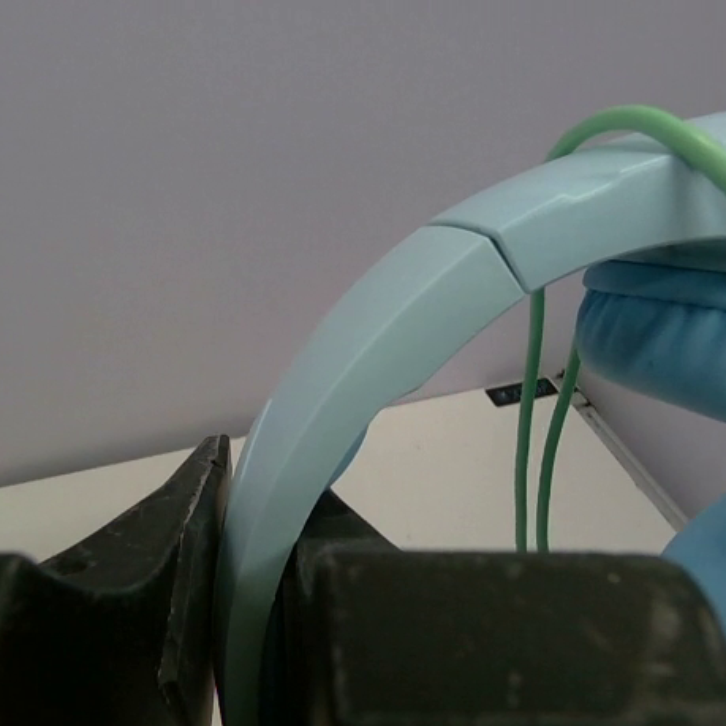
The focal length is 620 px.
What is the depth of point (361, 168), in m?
0.538
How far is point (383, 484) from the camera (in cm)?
73.5
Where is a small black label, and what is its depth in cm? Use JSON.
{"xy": [503, 396], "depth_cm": 85.8}
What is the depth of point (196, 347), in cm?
63.3
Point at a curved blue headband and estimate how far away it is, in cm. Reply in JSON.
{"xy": [623, 198], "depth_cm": 7.7}
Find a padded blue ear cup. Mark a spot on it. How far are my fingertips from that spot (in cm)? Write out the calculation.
Where the fingertips would meet: pixel (256, 455), depth ≈ 14.9 cm
Padded blue ear cup: pixel (704, 340), depth ≈ 9.4 cm
Ahead = object depth − fingertip depth = 9.4 − 14.9 = -5.5 cm
Right of the fingertips ≈ 7.0 cm
Down from the fingertips ≈ -2.4 cm
Distance = √(ahead² + right² + down²) = √((-5.5)² + 7.0² + (-2.4)²) = 9.2 cm
